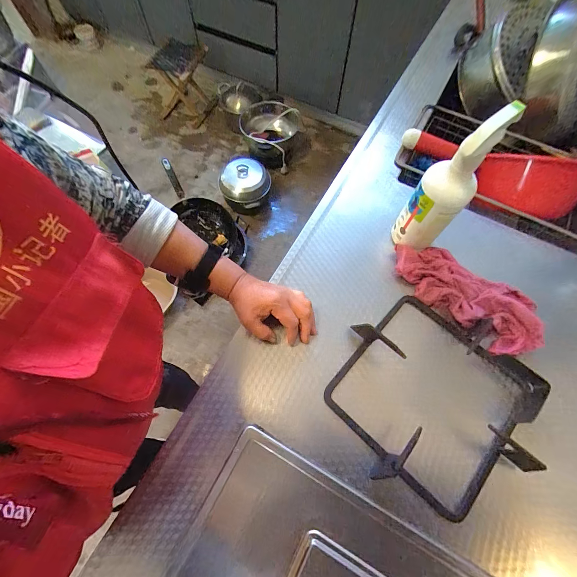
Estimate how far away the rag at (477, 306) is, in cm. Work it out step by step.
Opposite edges: (398, 245), (538, 348)
True size: about 26.9 cm
Size in the image = sqrt((538 - 398)^2 + (348 - 245)^2) = 174 px
Focal length: about 280 px
Distance = focal length * true size / size in the image = 280 * 26.9 / 174 = 43.3 cm
